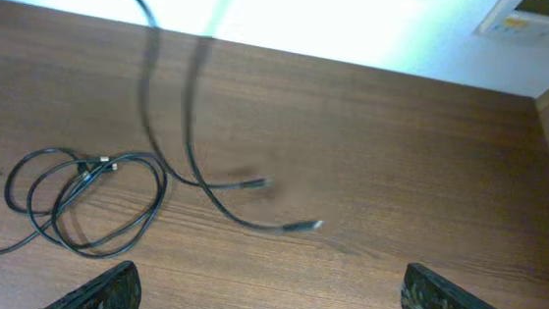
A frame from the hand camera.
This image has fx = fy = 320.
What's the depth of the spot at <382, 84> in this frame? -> 705 mm.
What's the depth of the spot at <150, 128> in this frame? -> 584 mm.
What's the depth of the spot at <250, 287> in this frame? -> 472 mm.
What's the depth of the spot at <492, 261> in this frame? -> 536 mm.
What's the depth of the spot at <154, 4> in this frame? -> 655 mm.
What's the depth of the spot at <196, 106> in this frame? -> 619 mm.
